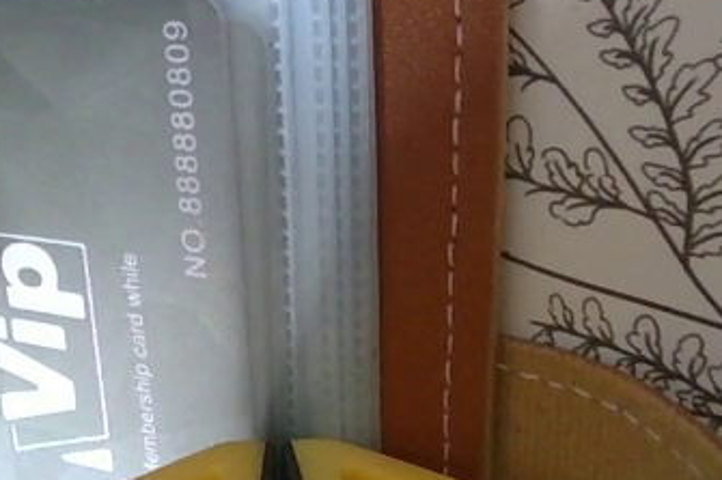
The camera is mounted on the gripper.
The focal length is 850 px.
To aim at the grey VIP card @ (95, 224), where should the TCP go, across and up or down?
Answer:
Go 0.020 meters left and 0.026 meters up.
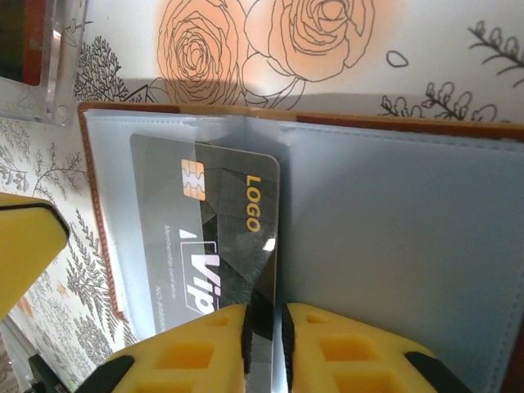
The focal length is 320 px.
To aim at the dark card @ (205, 237), where should the TCP go, across and up or down?
Answer:
Go 0.019 meters left and 0.020 meters up.
